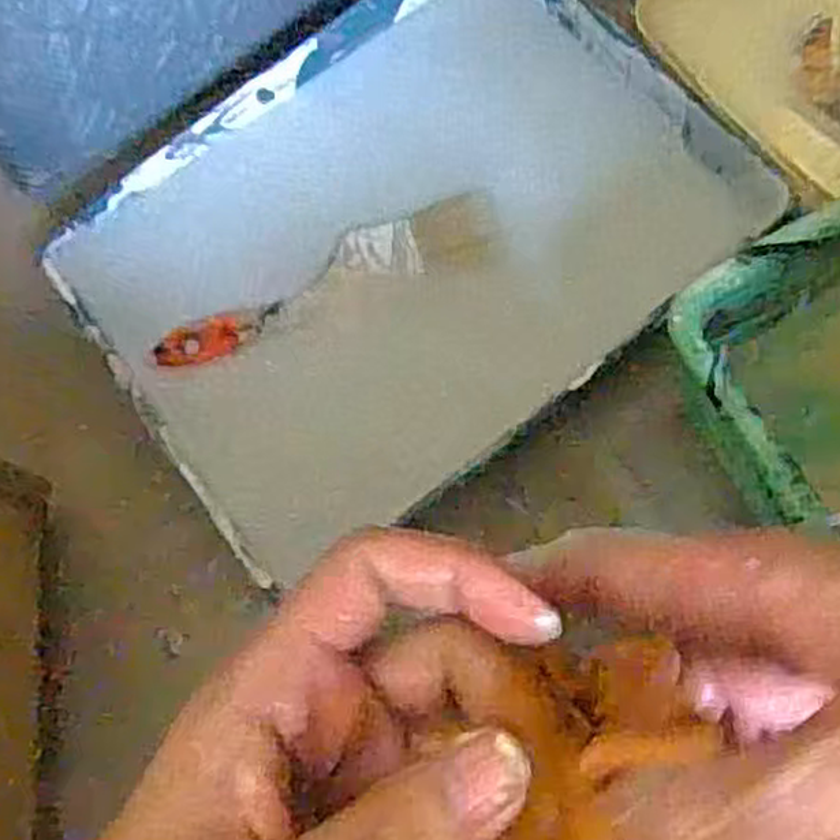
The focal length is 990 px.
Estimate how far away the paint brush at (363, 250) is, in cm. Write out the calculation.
Edges: (153, 346), (493, 221)
True size across the view ≈ 21.4 cm
Apparent size = √((493 − 153)² + (346 − 221)²) = 362 px
Distance = focal length × true size ÷ apparent size = 990 × 21.4 ÷ 362 = 58.5 cm
